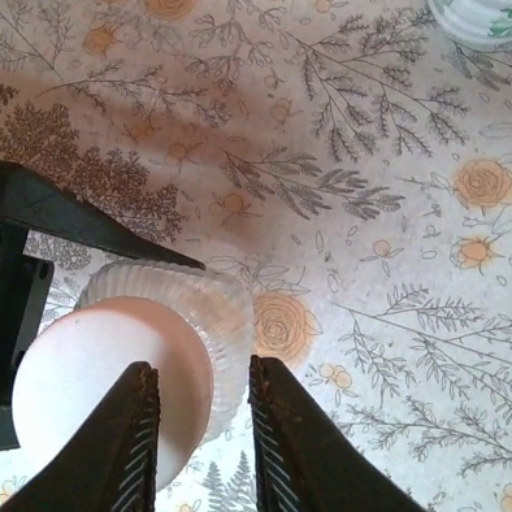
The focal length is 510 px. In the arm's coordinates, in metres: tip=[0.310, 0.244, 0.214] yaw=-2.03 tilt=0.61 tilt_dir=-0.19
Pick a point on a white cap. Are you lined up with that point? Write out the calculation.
White cap: pixel (79, 356)
Spot straight below the gripper: (213, 375)
Error right in the image ≈ -0.029 m
Error up in the image ≈ 0.004 m
Image right, in the arm's axes = (cos(yaw), sin(yaw)) = (cos(-2.03), sin(-2.03)) = (-0.443, -0.896)
Image up, in the arm's axes = (-sin(yaw), cos(yaw)) = (0.896, -0.443)
Move = error right × image right + error up × image up = -0.029 × (-0.443, -0.896) + 0.004 × (0.896, -0.443) = (0.016, 0.024) m
Target = tip + move = (0.310, 0.244) + (0.016, 0.024) = (0.326, 0.268) m
Length of the move = √(0.016² + 0.024²) = 0.029 m
Lined up (within 0.02 m)? 0.029 ≥ 0.02, so no
